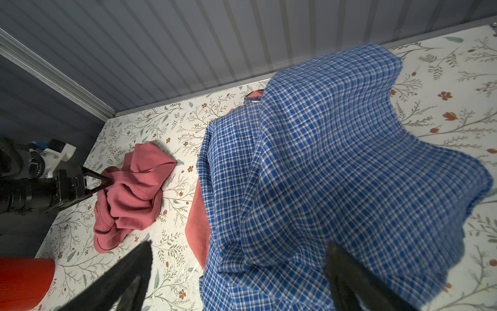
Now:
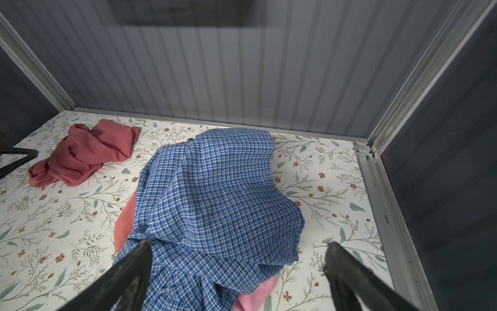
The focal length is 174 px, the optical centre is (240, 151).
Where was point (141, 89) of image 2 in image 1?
[165, 68]
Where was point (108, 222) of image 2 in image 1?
[181, 219]
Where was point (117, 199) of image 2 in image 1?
[180, 193]
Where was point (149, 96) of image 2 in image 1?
[175, 73]
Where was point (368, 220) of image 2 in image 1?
out of view
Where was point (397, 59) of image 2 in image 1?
out of view
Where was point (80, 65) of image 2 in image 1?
[100, 65]
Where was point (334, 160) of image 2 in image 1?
[462, 65]
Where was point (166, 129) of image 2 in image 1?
[204, 105]
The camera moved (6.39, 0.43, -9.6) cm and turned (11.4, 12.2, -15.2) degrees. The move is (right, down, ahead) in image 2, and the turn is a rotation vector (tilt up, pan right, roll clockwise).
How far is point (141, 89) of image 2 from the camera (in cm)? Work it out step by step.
In image 1: (165, 68)
Lens distortion: small, but non-square pixels can throw off triangulation
Depth by eye ≈ 62.7 cm
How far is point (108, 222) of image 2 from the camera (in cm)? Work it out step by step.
In image 1: (181, 219)
Lens distortion: small
Corrected for the turn = (181, 219) rotated by (-11.4, -12.2, 15.2) degrees = (101, 246)
Parallax in y = 246 - 222 = 24 px
Pixels from centre = 246 - 151 = 95 px
Depth = (focal length * move down - pixels from centre * move ahead) / parallax = (174 * 0.43 - 95 * (-9.6)) / 24 = (74.82 - (-912)) / 24 = 986.82 / 24 = 41.1 cm
